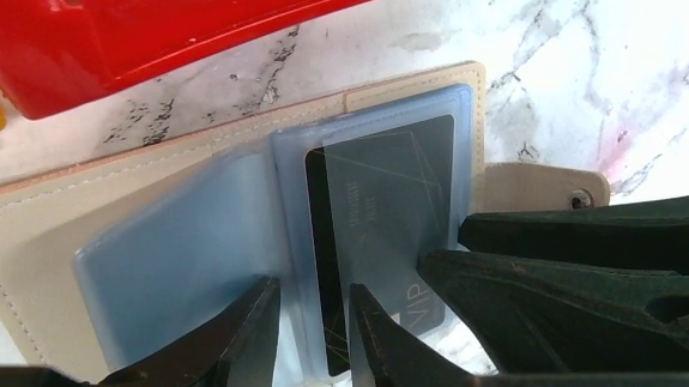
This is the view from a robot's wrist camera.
Prompt: Compute the distance along the gripper's forward axis from the finger tips to the black credit card near x=378, y=186. Report lengths in inches.
Response: 0.9 inches

Prompt: Is the tan bifold card holder near x=20, y=231 left or right of the robot hand?
Response: left

Prompt: does the gripper need to shift right to line up with the black credit card near x=378, y=186
(yes/no)
Response: yes

